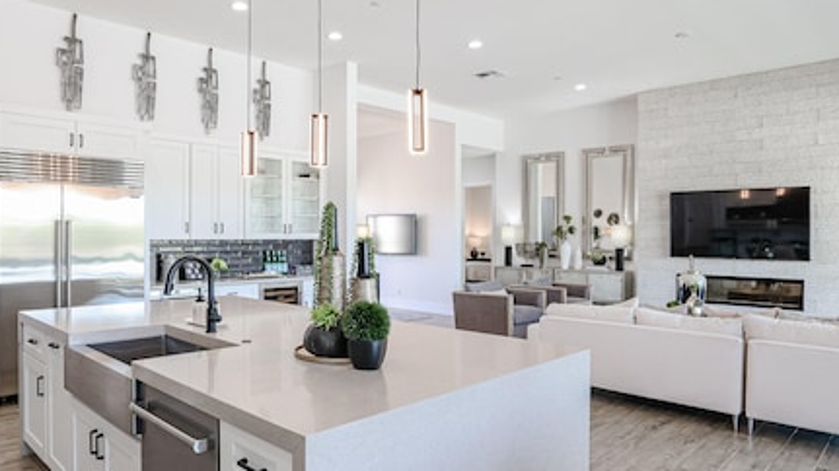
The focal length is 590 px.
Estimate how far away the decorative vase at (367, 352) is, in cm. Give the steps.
Edges: (348, 354), (386, 354)
Real size: about 12.8 cm
Size in the image = 386 - 348 = 38 px
Distance = focal length * real size / size in the image = 590 * 12.8 / 38 = 198.7 cm
